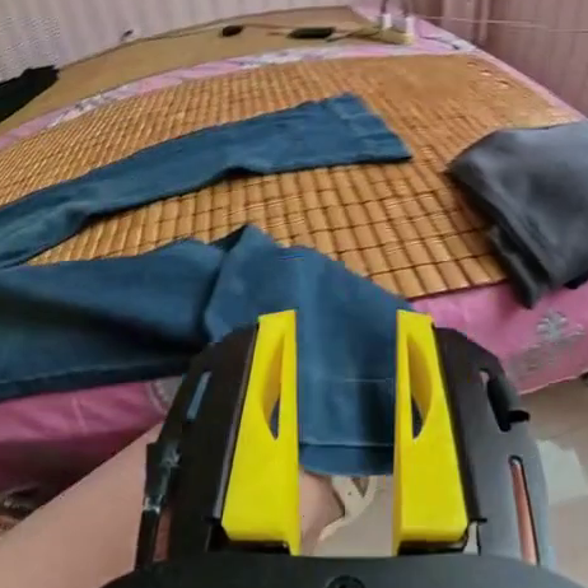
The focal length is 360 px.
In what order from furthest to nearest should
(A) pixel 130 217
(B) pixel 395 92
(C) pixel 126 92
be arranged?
1. (C) pixel 126 92
2. (B) pixel 395 92
3. (A) pixel 130 217

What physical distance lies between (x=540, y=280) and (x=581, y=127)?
290mm

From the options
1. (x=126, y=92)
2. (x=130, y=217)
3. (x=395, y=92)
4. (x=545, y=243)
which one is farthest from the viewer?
(x=126, y=92)

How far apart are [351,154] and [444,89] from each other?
40.8cm

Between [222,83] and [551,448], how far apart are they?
128.1cm

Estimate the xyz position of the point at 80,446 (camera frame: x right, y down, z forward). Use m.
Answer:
(-0.248, 0.166, 0.351)

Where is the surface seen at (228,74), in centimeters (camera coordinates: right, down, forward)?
(-20.3, -62.1, 91.8)

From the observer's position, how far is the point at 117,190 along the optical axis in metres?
0.58

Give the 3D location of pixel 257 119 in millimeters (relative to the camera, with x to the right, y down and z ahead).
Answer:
(-79, -345, 669)

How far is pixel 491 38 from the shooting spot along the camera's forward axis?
1482 millimetres

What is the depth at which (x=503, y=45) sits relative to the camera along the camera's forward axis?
4.645 feet

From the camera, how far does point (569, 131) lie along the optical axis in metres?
0.39

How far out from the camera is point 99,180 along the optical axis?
2.035 feet

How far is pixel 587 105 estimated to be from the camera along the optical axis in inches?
40.89

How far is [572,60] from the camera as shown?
1.02m

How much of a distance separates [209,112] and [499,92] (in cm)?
68.8

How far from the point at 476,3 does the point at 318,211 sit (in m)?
1.89

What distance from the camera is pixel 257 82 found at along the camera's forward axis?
2.749 ft

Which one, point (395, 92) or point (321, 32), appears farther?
point (321, 32)

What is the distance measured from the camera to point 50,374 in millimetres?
350

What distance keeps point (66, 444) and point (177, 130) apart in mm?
625

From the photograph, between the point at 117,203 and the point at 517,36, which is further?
the point at 517,36
